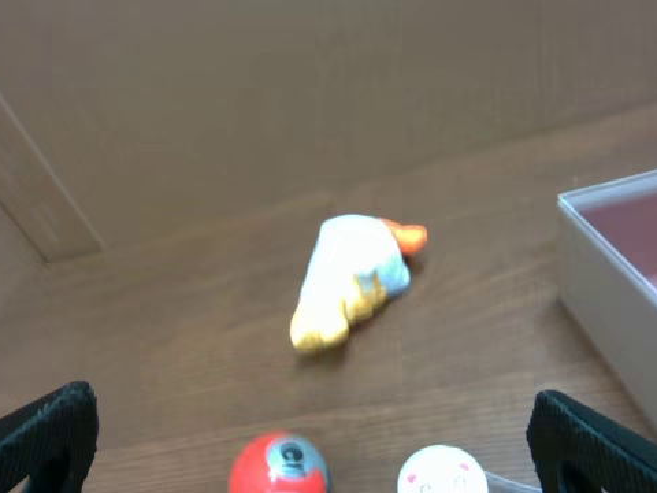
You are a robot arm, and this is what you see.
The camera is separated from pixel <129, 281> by 58.3 centimetres.
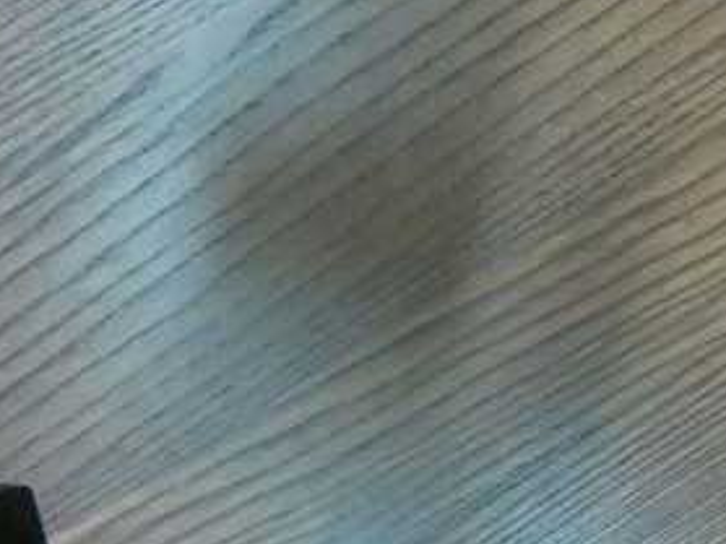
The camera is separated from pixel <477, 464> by 31.6 centimetres.
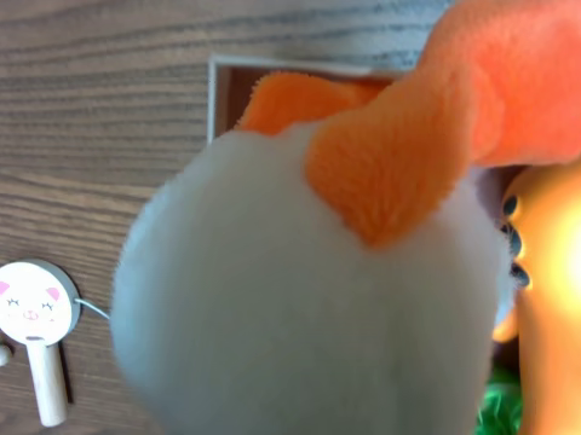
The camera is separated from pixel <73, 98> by 19.4 centimetres.
